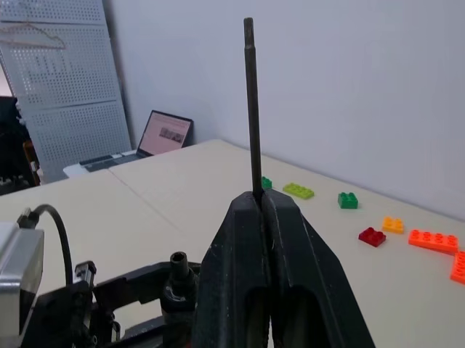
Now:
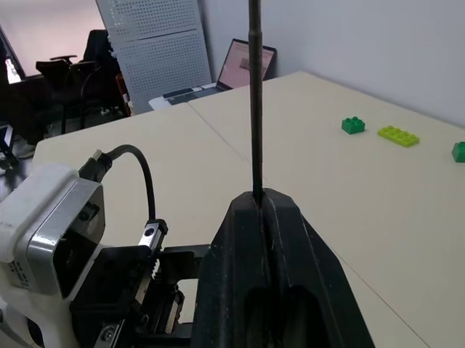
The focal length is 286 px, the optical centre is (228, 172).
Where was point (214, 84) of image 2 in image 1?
[135, 151]
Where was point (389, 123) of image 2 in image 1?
[290, 181]
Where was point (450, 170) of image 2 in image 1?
[339, 215]
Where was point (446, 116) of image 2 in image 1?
[331, 173]
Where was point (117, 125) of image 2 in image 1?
[27, 193]
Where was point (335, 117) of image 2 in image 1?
[247, 177]
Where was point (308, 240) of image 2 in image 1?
on the gripper
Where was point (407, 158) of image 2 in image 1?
[307, 208]
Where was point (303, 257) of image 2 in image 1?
on the gripper
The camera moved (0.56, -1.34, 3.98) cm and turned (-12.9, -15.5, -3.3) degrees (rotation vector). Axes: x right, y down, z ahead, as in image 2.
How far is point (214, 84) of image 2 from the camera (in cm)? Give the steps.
In image 1: (135, 151)
Lens distortion: small
With the camera's turn undone = (135, 151) rotated by (12.9, 15.5, 3.3) degrees = (217, 83)
Parallax in x = 217 − 214 = 3 px, too small to triangulate
Depth by eye ≈ 132.4 cm
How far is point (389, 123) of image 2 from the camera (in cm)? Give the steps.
In image 1: (290, 181)
Lens distortion: small
With the camera's turn undone = (290, 181) rotated by (12.9, 15.5, 3.3) degrees = (382, 120)
Parallax in x = 382 − 389 = -7 px, too small to triangulate
Depth by eye ≈ 57.5 cm
